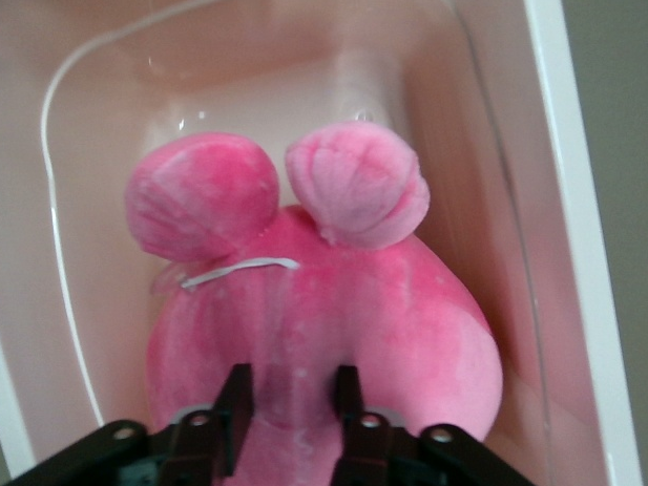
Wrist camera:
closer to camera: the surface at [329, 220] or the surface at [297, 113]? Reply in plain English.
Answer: the surface at [329, 220]
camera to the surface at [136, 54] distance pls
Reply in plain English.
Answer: Roughly 0.221 m from the viewpoint.
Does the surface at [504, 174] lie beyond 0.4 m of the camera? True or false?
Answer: False
